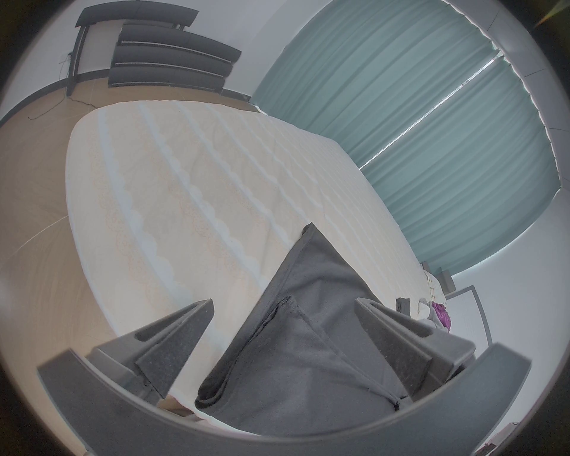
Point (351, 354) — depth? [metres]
About 0.192 m from the camera.
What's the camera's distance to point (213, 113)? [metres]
Roughly 0.281 m.
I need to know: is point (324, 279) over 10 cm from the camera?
yep
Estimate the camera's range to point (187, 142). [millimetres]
201 mm.
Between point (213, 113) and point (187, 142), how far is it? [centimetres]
It comes to 14.9 cm.
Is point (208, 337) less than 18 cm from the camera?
yep
